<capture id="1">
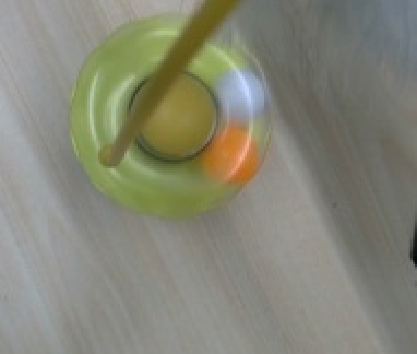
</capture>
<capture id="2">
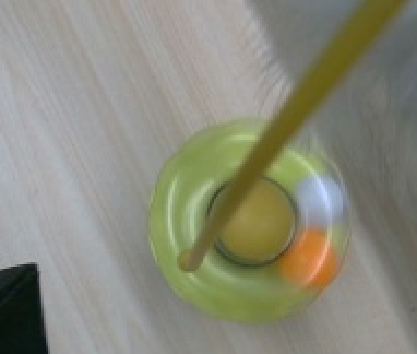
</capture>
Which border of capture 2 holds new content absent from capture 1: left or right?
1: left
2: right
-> 1
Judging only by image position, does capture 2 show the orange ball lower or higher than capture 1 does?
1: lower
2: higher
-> 1
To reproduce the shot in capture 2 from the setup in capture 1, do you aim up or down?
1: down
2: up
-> 2
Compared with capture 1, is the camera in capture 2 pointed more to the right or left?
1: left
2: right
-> 1
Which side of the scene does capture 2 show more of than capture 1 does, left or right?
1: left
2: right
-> 1
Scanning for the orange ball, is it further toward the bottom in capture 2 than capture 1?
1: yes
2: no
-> 1
